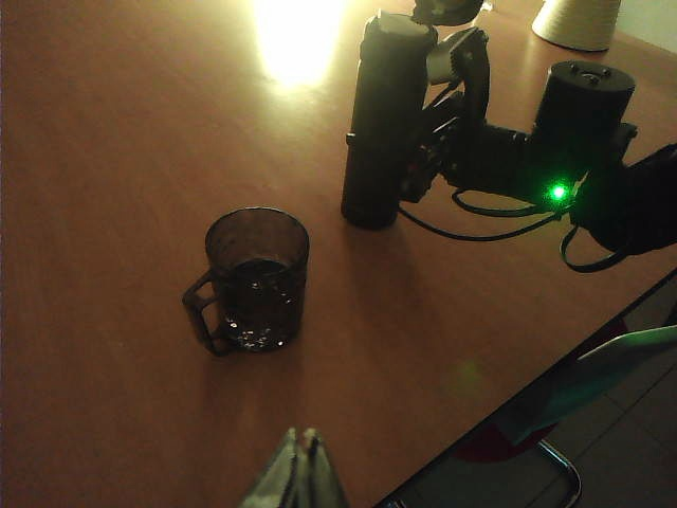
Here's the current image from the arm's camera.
**In terms of distance to the camera, which is greater: the surface at (287, 72) or the thermos cup located at (383, 122)?**
Looks like the surface at (287, 72).

**What distance separates the surface at (648, 39) from the camera, in inches?**
43.5 inches from the camera.

**Does the surface at (131, 360) appear closer to the camera than the surface at (523, 298) in this picture?**
yes

**I need the actual distance from the green light located at (557, 193) to the thermos cup located at (383, 122), not the on-screen one. [inches]**
I'd say 6.3 inches.

**how much further is the surface at (497, 58) than the green light located at (557, 193) from the cam
[inches]**
Around 20.9 inches, I think.

**The surface at (209, 130) is how far from the camera, in inches?**
Roughly 25.7 inches.

**Does the surface at (562, 365) fall at a range of less than 25 inches from the camera?**
yes

**Distance of the surface at (209, 130) relative to the surface at (523, 298), in inches?**
Roughly 17.9 inches.

